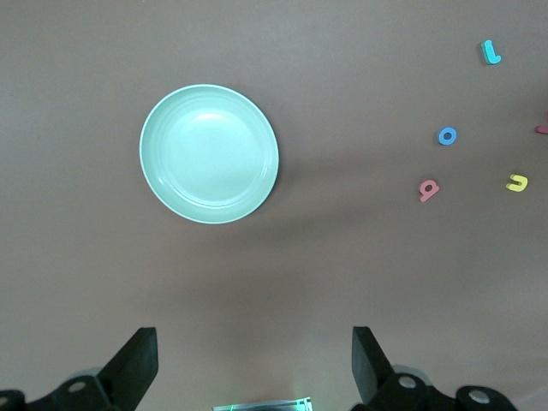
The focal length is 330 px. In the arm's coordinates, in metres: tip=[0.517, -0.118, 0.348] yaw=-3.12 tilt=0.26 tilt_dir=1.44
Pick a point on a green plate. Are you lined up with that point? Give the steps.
Green plate: pixel (210, 154)
Where the gripper would land: (277, 174)
Offset right in the image ≈ -0.098 m
Offset up in the image ≈ 0.027 m
Image right, in the arm's axes = (cos(yaw), sin(yaw)) = (cos(-3.12), sin(-3.12)) = (-1.000, -0.022)
Image up, in the arm's axes = (-sin(yaw), cos(yaw)) = (0.022, -1.000)
Move = offset right × image right + offset up × image up = -0.098 × (-1.000, -0.022) + 0.027 × (0.022, -1.000) = (0.099, -0.025) m
Target = tip + move = (0.517, -0.118) + (0.099, -0.025) = (0.616, -0.143) m
Length of the move = √(0.099² + (-0.025)²) = 0.102 m
Lined up (within 0.02 m)? 0.102 ≥ 0.02, so no
